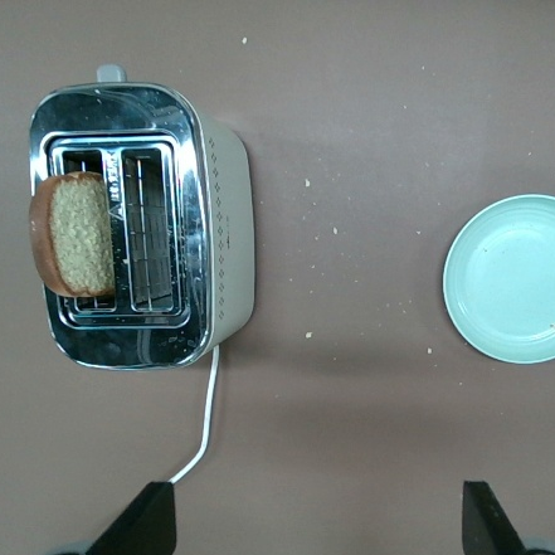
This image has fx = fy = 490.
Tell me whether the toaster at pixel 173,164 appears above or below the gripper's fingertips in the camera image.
above

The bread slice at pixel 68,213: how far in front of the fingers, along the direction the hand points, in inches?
9.4 in

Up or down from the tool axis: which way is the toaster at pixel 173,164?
up

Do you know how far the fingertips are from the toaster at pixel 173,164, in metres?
0.332 m

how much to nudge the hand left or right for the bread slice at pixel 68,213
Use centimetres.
21.9 cm left

